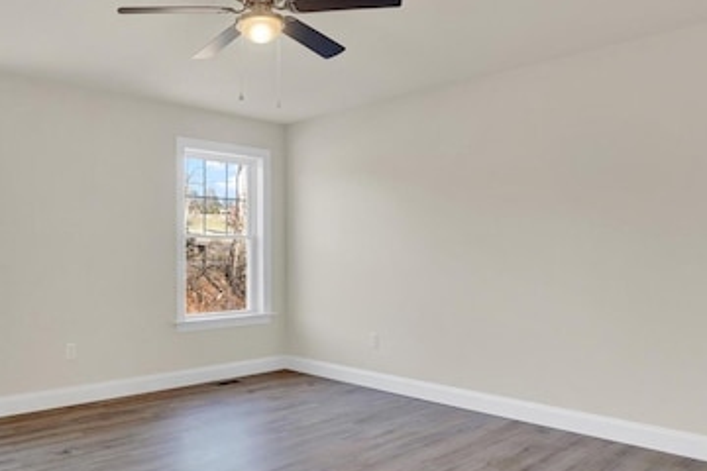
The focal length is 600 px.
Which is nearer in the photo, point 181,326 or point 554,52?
point 554,52

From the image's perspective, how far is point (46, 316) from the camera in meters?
4.36

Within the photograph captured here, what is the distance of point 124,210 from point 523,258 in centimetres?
317

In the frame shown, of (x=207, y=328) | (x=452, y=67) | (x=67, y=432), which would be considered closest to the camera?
(x=67, y=432)

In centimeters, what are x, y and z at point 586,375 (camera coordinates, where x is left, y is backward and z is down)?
(-153, -429, 95)

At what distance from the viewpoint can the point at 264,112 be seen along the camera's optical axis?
18.6ft

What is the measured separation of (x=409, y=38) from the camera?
388 cm

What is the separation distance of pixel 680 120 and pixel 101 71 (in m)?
3.81

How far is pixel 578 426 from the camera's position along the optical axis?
14.1 ft

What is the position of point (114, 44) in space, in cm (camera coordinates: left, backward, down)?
(152, -370, -121)

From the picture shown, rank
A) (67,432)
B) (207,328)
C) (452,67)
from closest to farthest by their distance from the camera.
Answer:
1. (67,432)
2. (452,67)
3. (207,328)

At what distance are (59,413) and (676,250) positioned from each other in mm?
4312

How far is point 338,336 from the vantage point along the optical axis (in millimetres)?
5730

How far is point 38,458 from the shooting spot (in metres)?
3.29

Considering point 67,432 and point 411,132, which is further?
point 411,132

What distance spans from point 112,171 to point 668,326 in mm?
4126

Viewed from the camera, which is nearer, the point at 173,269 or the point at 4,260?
the point at 4,260

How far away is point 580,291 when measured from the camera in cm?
433

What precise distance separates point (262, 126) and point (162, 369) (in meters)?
2.56

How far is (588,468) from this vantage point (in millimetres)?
3621

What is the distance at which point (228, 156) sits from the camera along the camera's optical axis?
577cm

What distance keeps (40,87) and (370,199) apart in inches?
114

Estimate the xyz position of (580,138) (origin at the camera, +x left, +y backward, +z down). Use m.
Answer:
(-1.48, -4.35, -0.64)
